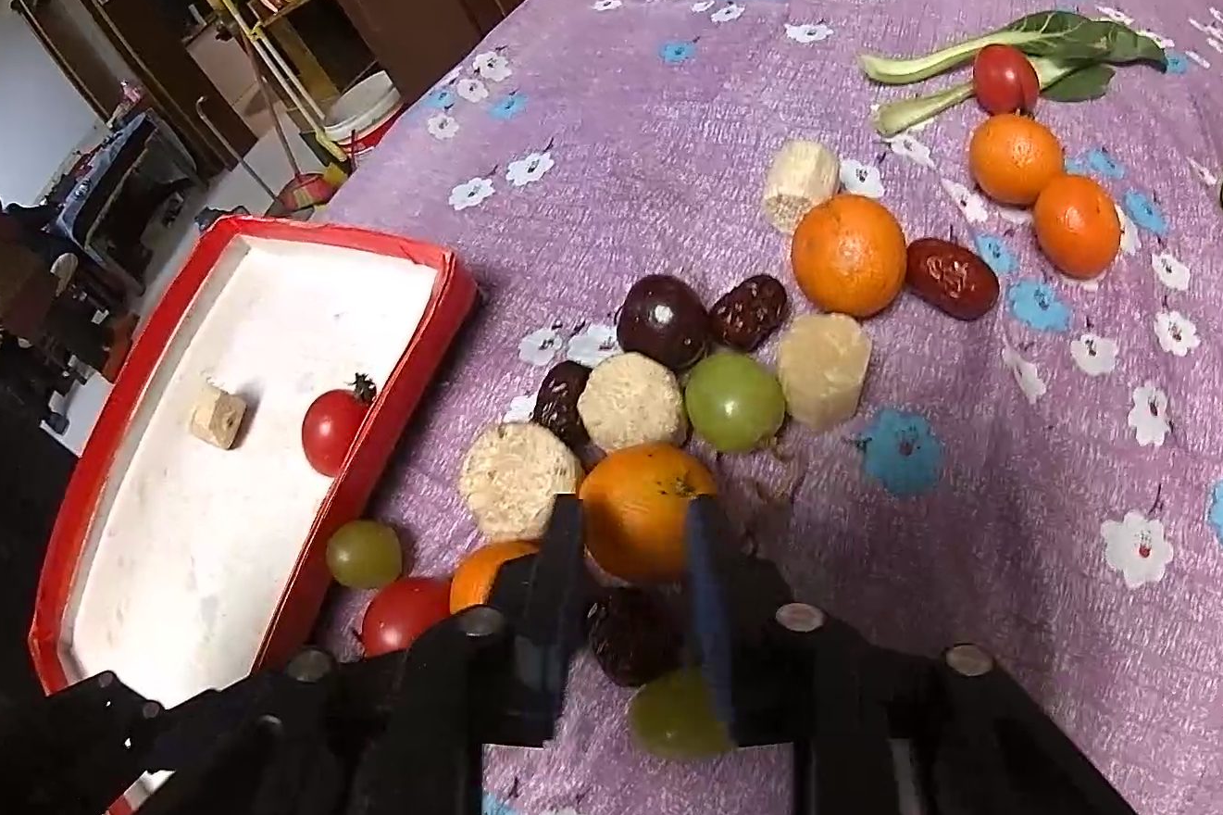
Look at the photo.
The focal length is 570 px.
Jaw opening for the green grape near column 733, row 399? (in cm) 2.8 centimeters.
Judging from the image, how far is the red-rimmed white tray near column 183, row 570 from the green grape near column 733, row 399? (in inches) 9.8 inches.
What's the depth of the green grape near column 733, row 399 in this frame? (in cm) 14.6 centimeters.
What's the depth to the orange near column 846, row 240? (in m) 0.148 meters.
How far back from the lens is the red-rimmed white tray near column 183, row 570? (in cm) 18.9 centimeters.
